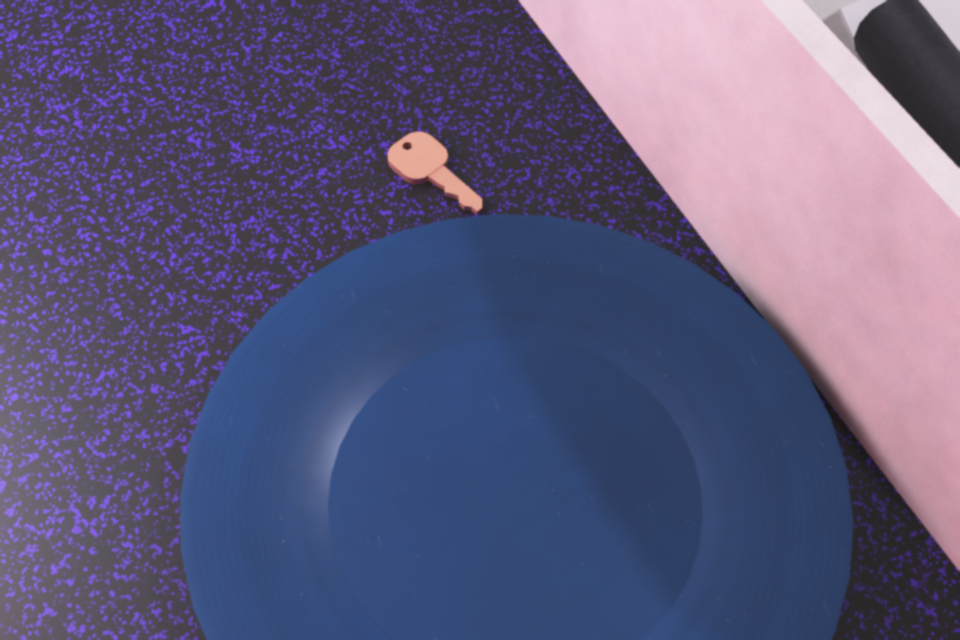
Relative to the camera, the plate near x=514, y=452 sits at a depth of 43.4 centimetres.
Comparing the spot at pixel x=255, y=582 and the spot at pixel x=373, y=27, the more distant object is the spot at pixel x=373, y=27.
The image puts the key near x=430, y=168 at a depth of 49.8 centimetres.
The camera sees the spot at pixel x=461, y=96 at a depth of 52.3 centimetres.
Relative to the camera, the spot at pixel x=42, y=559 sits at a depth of 41.7 centimetres.
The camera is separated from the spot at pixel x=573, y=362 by 45.3 centimetres.
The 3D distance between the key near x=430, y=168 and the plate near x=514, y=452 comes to 12.5 centimetres.
